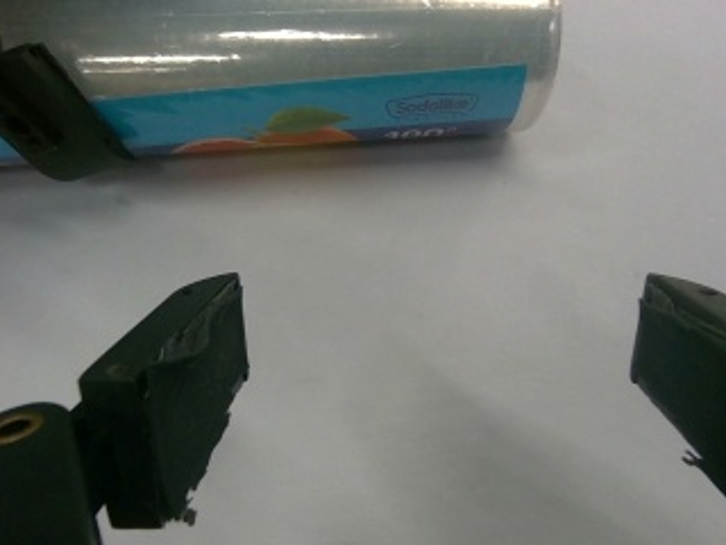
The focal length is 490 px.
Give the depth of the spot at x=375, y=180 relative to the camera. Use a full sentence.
The spot at x=375, y=180 appears at a camera distance of 17.4 centimetres.

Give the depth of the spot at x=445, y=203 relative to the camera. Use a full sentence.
The spot at x=445, y=203 appears at a camera distance of 17.0 centimetres.

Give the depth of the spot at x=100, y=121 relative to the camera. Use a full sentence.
The spot at x=100, y=121 appears at a camera distance of 14.4 centimetres.

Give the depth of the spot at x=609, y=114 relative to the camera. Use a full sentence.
The spot at x=609, y=114 appears at a camera distance of 19.7 centimetres.

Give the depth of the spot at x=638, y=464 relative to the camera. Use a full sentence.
The spot at x=638, y=464 appears at a camera distance of 12.6 centimetres.

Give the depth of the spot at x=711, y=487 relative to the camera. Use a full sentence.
The spot at x=711, y=487 appears at a camera distance of 12.2 centimetres.

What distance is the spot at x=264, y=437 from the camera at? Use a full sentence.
Relative to the camera, the spot at x=264, y=437 sits at a depth of 12.8 centimetres.

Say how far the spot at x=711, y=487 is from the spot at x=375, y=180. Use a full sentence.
Measured in 3D, the distance from the spot at x=711, y=487 to the spot at x=375, y=180 is 13.4 centimetres.

